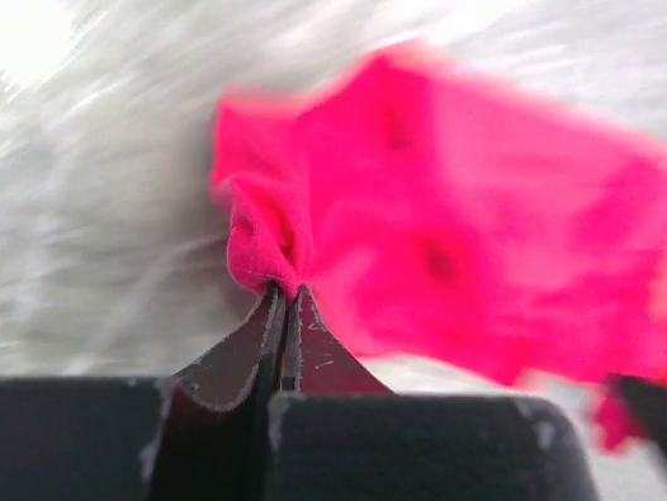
### Is the surface at column 463, row 301 in excess of 100 millimetres from the lens?
yep

### In three-dimensional space, how far apart are the surface at column 391, row 308 and the surface at column 86, row 123 in millimeters?
185

### Tell me: the surface at column 594, row 107 or the surface at column 268, row 317, which is nearer the camera?
surface at column 268, row 317

### For this image, determine the depth of the surface at column 556, row 45. I need it in millimeters.
331

### Quick one: the surface at column 312, row 308 or the surface at column 391, row 308, which is farther out from the camera?
surface at column 391, row 308

